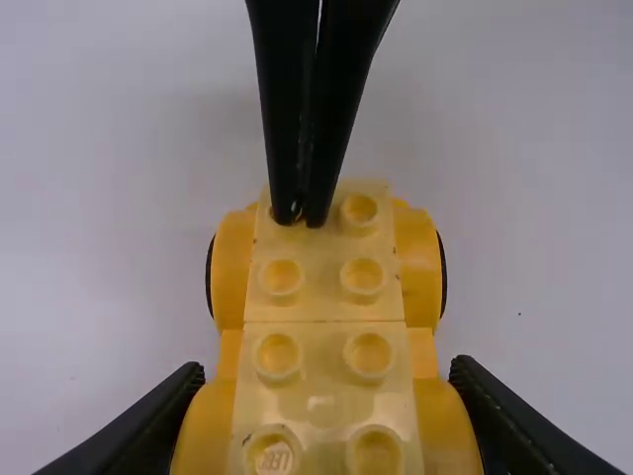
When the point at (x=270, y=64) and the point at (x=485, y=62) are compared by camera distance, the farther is the point at (x=485, y=62).
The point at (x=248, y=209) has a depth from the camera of 0.102 m.
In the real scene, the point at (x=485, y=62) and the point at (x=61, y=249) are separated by 0.202 m, point to point.
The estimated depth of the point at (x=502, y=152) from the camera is 0.154 m.
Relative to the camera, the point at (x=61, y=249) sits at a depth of 0.133 m.
